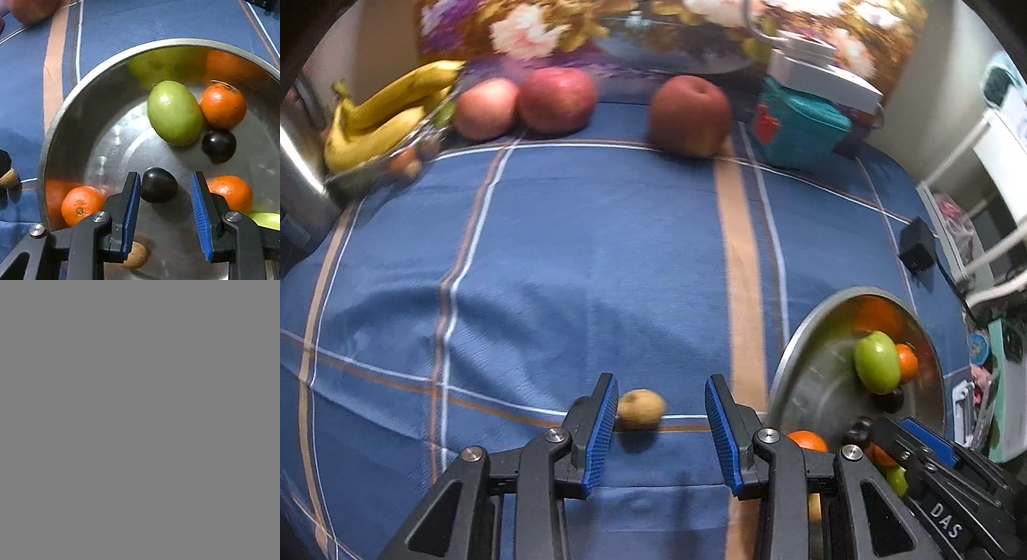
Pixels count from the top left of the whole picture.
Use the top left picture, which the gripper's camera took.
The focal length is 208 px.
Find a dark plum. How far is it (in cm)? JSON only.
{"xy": [158, 189], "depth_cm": 14.5}
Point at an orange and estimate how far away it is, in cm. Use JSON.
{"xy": [81, 205], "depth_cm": 13.8}
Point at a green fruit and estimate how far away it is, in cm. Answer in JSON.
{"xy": [174, 117], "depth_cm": 14.4}
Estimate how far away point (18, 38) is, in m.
0.237
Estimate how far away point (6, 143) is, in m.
0.193
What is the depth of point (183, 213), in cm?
16.0
